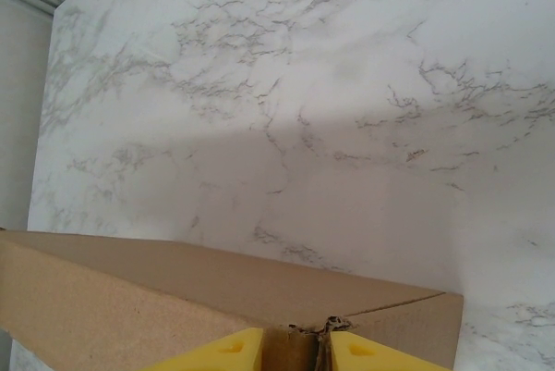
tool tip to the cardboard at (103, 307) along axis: 5 cm
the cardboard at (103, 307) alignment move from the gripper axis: Left 8 cm and down 3 cm
